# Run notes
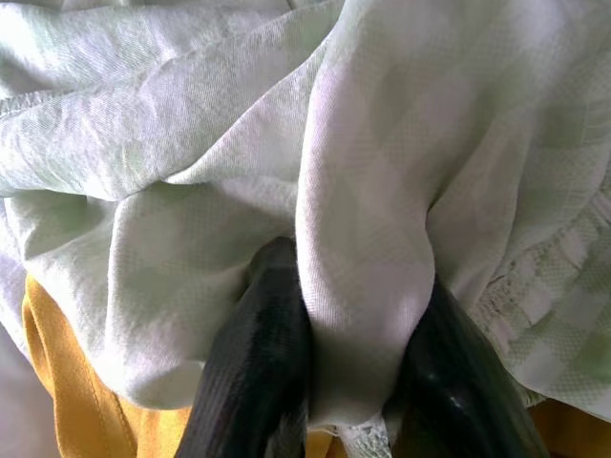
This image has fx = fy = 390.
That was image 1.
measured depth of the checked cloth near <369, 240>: 6.4 cm
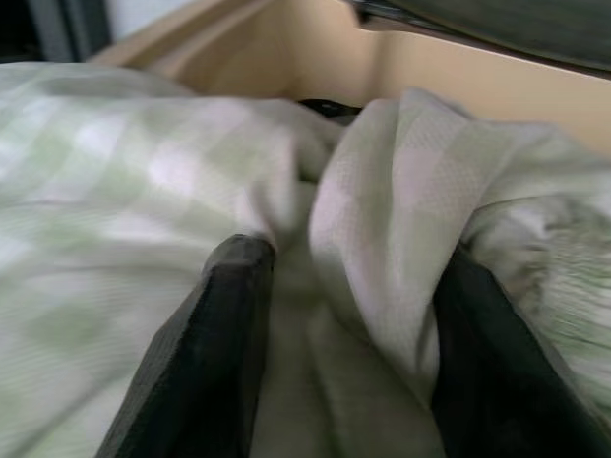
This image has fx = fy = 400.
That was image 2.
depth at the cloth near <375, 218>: 7.7 cm
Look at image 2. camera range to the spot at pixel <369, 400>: 7.5 cm
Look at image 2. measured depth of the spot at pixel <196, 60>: 24.1 cm
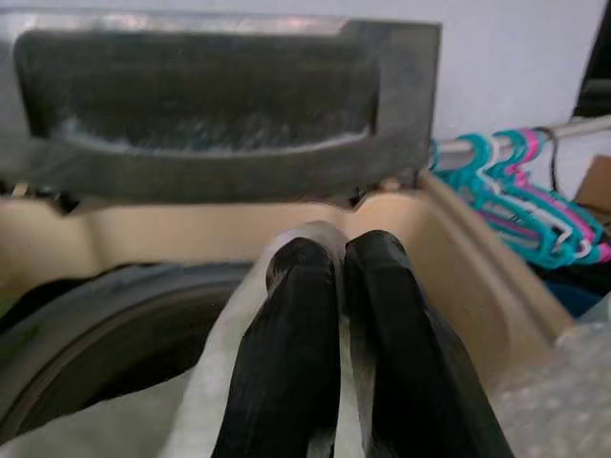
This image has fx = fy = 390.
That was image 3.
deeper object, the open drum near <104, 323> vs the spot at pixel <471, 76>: the spot at pixel <471, 76>
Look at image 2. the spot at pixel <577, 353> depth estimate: 8.0 cm
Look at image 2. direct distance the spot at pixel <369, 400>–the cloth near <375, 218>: 3.4 cm
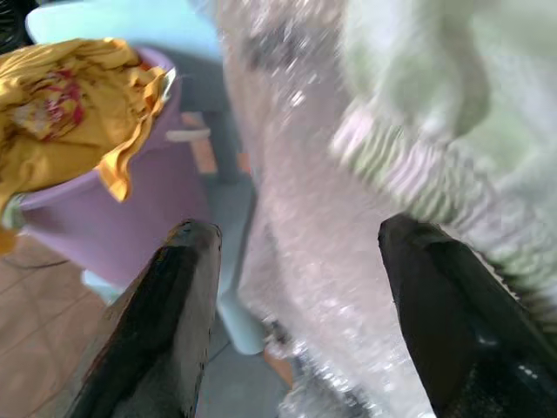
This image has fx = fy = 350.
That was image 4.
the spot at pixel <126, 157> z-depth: 37.2 cm
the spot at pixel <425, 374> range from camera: 7.6 cm
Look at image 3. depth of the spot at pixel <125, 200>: 42.7 cm
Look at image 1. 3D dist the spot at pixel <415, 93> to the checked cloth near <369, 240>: 2.9 cm
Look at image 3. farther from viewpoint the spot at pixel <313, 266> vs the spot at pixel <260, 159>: the spot at pixel <260, 159>
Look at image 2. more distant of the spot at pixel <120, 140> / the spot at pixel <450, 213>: the spot at pixel <120, 140>
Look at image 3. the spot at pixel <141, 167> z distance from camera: 41.1 cm
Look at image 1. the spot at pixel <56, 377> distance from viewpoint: 11.6 cm
